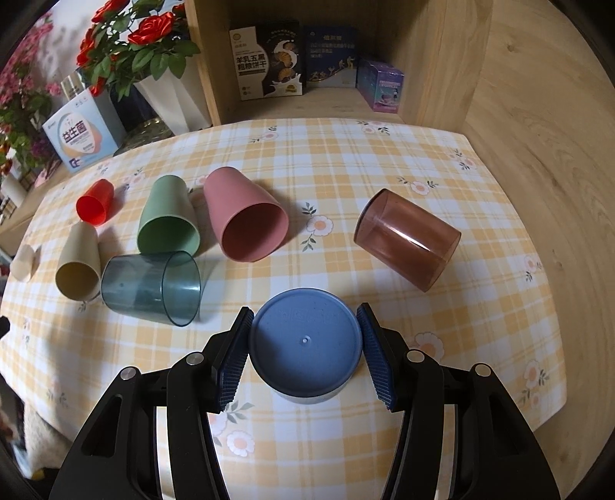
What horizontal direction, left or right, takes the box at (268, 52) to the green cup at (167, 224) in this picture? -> Left
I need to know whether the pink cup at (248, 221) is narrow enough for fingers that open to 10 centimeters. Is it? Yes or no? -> Yes
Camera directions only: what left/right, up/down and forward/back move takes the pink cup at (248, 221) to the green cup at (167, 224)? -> 10.4 centimeters to the left, 0.1 centimeters down and 0.6 centimeters back
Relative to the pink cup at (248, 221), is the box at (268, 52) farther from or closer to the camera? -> Farther
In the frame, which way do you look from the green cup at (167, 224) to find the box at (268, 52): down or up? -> Up
